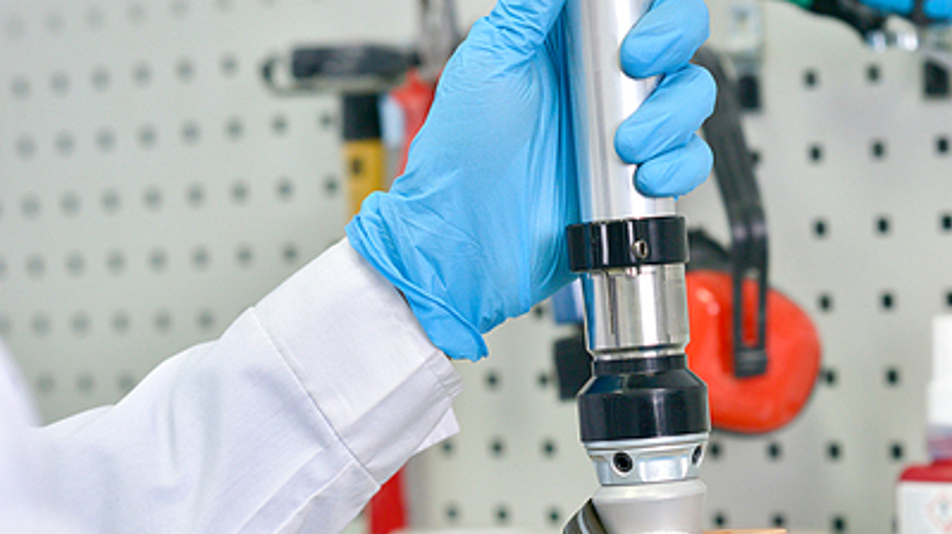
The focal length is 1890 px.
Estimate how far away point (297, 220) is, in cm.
123.3
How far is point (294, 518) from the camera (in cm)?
81.8
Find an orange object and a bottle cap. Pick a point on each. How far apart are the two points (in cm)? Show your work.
Orange object: at (781, 354), depth ~ 101.0 cm
Bottle cap: at (950, 375), depth ~ 99.4 cm
Gap in the image plane ~ 8.8 cm
Depth gap = 101.0 - 99.4 = 1.6 cm
Total distance = sqrt(gap in the image plane**2 + depth gap**2) = sqrt(8.8**2 + 1.6**2) = 8.9 cm
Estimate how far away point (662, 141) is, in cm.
75.2
